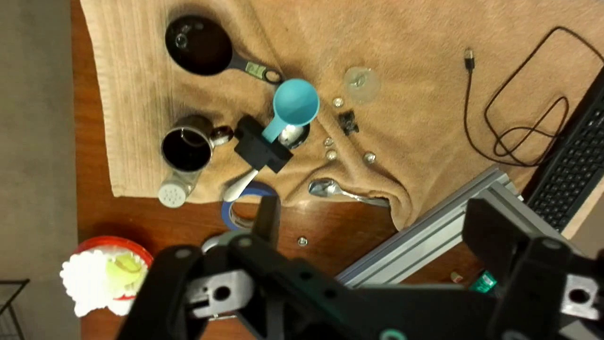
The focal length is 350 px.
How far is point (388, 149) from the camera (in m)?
0.619
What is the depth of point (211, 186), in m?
0.615
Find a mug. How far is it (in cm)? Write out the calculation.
Pixel: (181, 143)
Edges: (158, 191), (209, 121)
Size in the image = sqrt((209 - 158)^2 + (191 - 121)^2) = 87 px
Real size ≈ 13.1 cm
Distance = focal length * real size / size in the image = 350 * 13.1 / 87 = 52.7 cm
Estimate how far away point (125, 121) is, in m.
0.560
